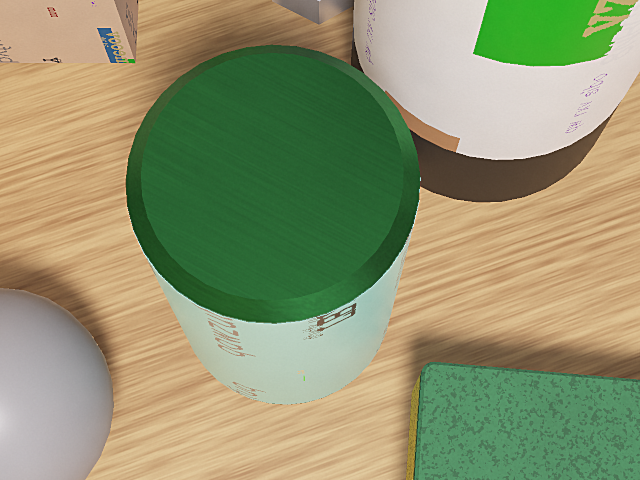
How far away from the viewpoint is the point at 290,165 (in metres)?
0.261

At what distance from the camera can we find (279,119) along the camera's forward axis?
264 millimetres

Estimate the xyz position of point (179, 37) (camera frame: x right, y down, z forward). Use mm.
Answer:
(-48, -69, 404)

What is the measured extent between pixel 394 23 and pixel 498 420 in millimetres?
113

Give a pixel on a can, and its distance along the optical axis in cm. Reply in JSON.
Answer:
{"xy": [276, 216], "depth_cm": 25.8}

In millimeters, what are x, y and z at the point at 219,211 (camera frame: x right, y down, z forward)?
(-22, -6, 258)

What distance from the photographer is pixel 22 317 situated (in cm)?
31.8

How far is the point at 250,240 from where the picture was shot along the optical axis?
0.840 feet

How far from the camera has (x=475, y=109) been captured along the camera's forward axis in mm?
318

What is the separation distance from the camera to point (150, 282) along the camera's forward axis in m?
0.379

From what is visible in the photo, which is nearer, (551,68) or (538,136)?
(551,68)

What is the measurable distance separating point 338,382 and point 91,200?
10.4 cm

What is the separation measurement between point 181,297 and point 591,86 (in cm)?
12.3

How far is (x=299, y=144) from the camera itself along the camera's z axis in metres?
0.263

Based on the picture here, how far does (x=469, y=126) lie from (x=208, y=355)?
0.315 feet

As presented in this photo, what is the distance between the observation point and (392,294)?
0.301 m

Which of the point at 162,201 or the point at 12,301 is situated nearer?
the point at 162,201

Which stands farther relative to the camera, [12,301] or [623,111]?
[623,111]
